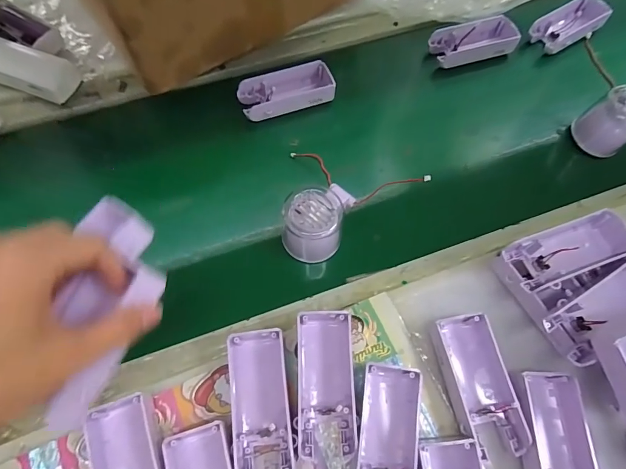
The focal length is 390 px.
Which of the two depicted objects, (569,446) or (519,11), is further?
(519,11)

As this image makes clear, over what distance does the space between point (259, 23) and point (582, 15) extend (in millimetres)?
431

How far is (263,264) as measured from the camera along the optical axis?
39.5cm

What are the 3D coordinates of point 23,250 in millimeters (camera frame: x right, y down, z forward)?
(-136, 8, 181)

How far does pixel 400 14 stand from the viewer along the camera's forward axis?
20.98 inches

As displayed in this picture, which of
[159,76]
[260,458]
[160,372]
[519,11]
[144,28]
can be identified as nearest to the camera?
[260,458]

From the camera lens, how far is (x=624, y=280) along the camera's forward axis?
13.14 inches

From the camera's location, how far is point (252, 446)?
293 millimetres

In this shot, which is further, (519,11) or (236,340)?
(519,11)

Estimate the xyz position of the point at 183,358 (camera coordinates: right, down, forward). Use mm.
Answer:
(-114, 109, 332)

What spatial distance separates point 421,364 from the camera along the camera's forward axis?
12.87 inches

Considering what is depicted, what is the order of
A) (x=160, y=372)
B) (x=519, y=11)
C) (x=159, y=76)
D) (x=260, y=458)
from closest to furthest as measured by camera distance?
(x=260, y=458)
(x=160, y=372)
(x=159, y=76)
(x=519, y=11)

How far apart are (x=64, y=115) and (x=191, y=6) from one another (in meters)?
0.20

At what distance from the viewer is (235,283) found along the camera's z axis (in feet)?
1.25

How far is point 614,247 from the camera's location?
1.114ft

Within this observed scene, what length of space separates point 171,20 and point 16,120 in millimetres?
214

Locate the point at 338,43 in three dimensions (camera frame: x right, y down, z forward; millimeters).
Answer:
(34, -248, 522)

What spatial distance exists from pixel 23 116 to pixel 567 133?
0.63 m

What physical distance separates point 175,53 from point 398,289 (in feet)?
1.09

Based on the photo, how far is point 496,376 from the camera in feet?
1.03

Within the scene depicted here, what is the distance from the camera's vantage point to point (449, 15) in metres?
0.53

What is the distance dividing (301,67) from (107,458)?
0.43 metres

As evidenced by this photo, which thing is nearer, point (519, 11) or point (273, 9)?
point (273, 9)
